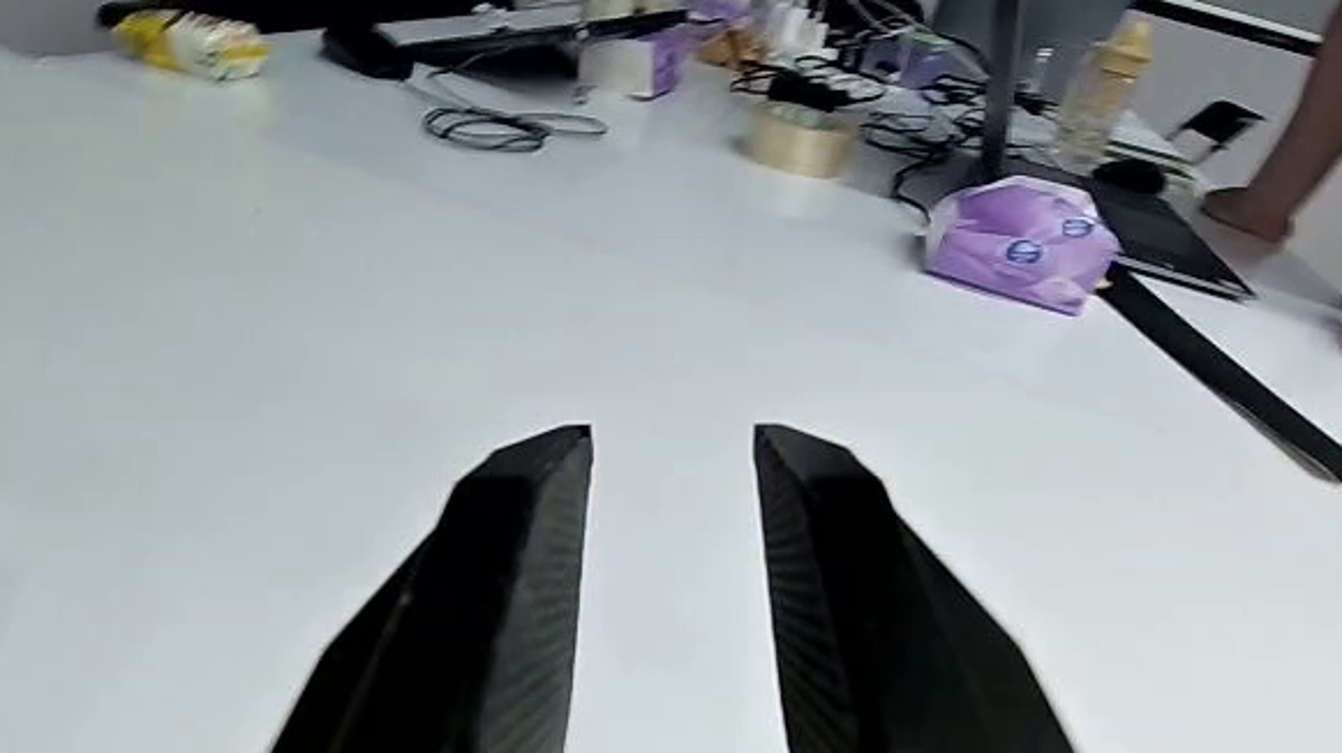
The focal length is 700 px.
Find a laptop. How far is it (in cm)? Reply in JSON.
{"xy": [1165, 248], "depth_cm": 69.0}
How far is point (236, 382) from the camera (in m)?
0.291
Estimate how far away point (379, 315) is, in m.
0.353
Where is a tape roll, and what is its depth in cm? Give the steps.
Location: (795, 139)
Edge pixels: (753, 127), (851, 154)
Apparent size = sqrt((851 - 753)**2 + (154 - 127)**2) = 102 px
Real size ~ 10.3 cm
Distance = focal length * real size / apparent size = 700 * 10.3 / 102 = 70.7 cm
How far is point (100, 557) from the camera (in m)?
0.214
